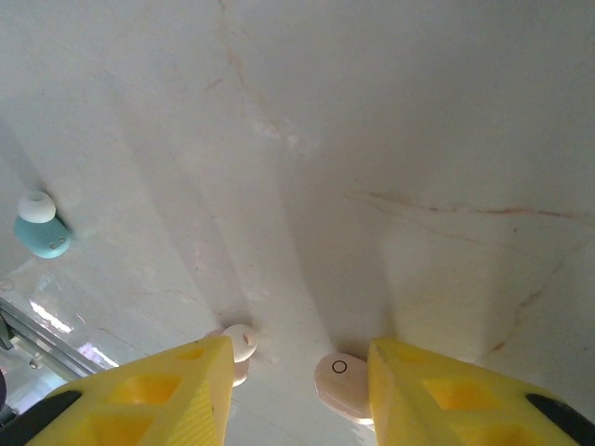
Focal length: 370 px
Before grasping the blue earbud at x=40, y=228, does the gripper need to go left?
yes
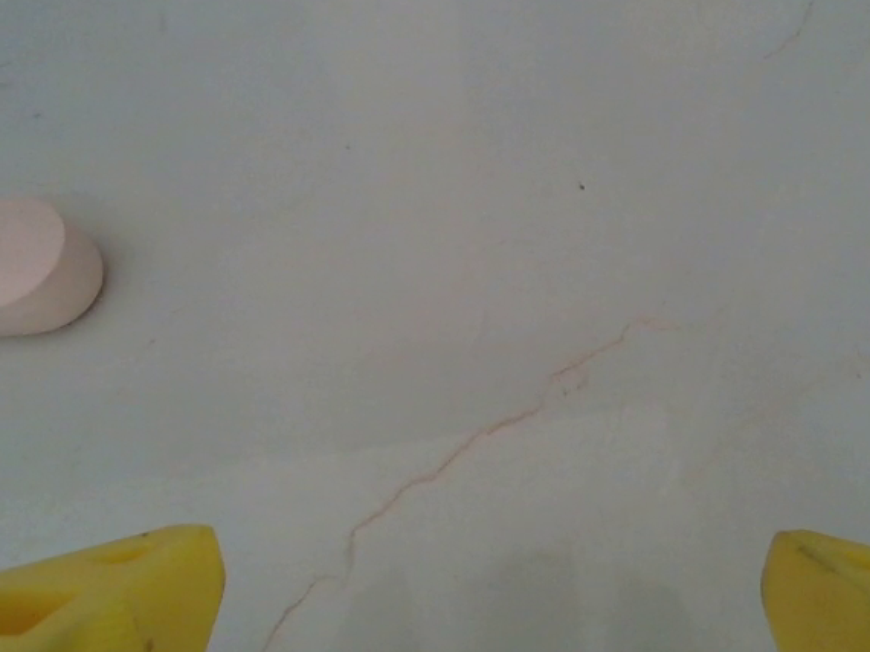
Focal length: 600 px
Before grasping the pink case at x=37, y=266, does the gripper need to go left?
yes
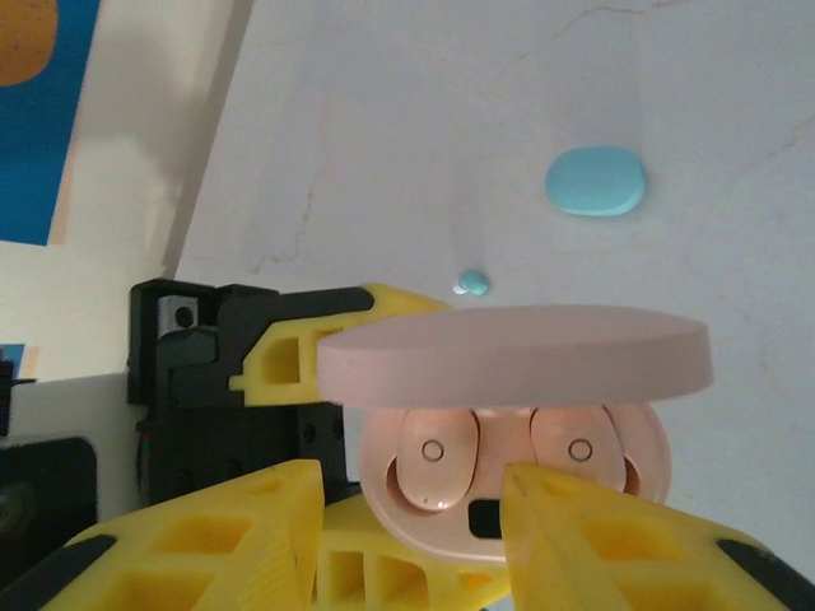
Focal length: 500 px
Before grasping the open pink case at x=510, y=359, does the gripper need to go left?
no
